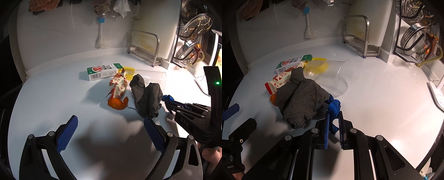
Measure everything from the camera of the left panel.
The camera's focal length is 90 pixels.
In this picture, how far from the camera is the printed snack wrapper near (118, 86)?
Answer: 0.178 metres from the camera.
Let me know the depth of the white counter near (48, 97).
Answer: The depth is 0.212 metres.
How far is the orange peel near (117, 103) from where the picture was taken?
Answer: About 0.184 metres from the camera.
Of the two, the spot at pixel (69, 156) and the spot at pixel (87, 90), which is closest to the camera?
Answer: I'd say the spot at pixel (69, 156).
